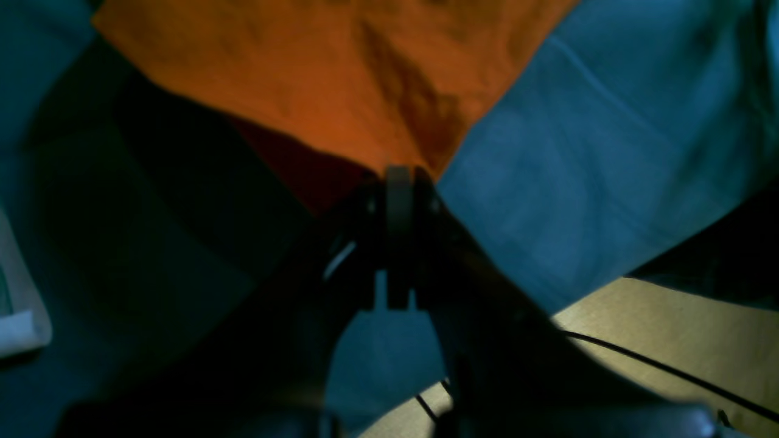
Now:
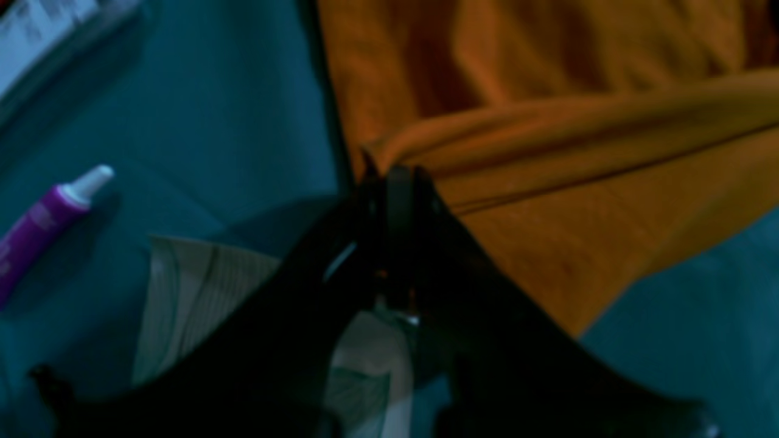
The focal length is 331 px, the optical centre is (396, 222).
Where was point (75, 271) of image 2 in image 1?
out of view
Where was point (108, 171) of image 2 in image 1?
out of view
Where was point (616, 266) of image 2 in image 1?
[260, 100]
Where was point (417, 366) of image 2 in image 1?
[33, 256]
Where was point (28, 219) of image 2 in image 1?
out of view
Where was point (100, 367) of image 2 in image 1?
out of view
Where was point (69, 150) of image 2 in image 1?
out of view
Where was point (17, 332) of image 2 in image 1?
out of view
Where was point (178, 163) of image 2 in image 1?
out of view
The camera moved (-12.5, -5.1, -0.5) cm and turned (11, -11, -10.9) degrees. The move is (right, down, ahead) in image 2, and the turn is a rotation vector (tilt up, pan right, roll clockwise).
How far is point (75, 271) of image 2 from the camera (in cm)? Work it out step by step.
Same point in image 1: out of view, so can't triangulate
Estimated depth ~ 13.9 cm
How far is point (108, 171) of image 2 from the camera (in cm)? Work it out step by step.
Same point in image 1: out of view, so can't triangulate
Estimated depth ~ 13.8 cm
